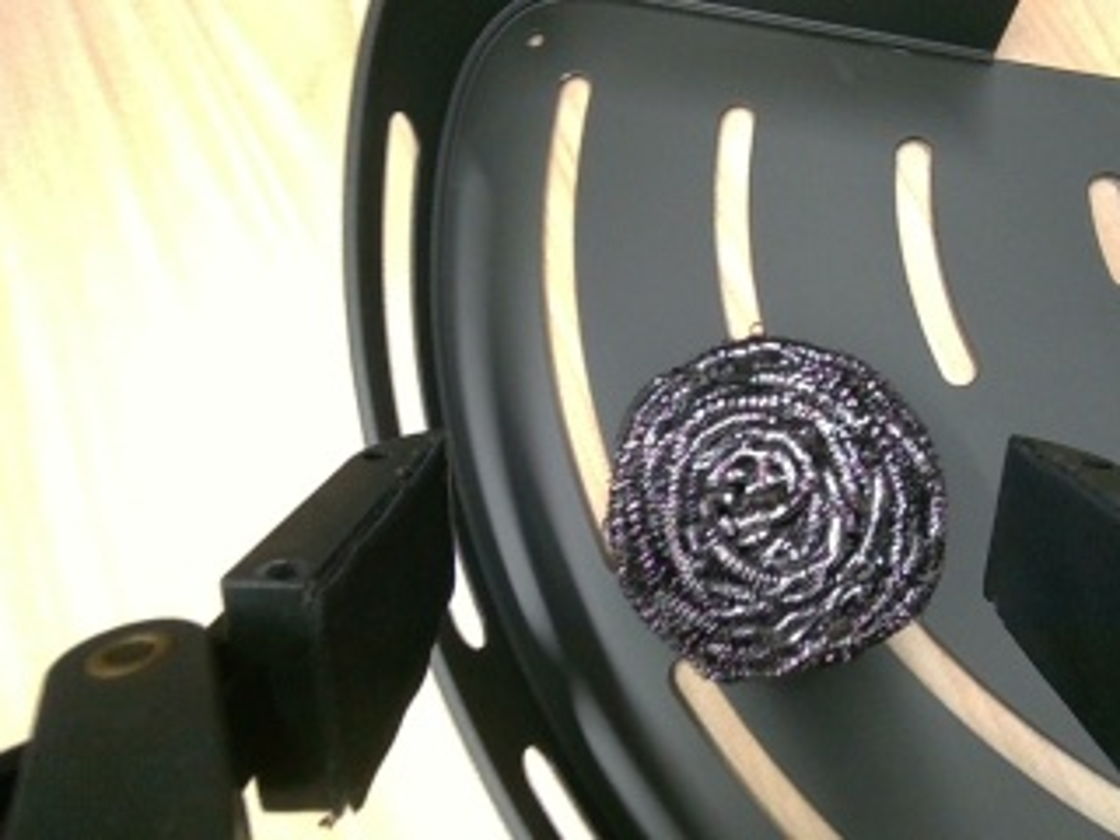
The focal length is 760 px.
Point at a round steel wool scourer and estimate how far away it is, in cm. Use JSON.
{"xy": [778, 491], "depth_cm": 12.3}
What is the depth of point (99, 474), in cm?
18.5
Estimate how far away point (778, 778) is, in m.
0.150
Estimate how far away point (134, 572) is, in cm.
17.9
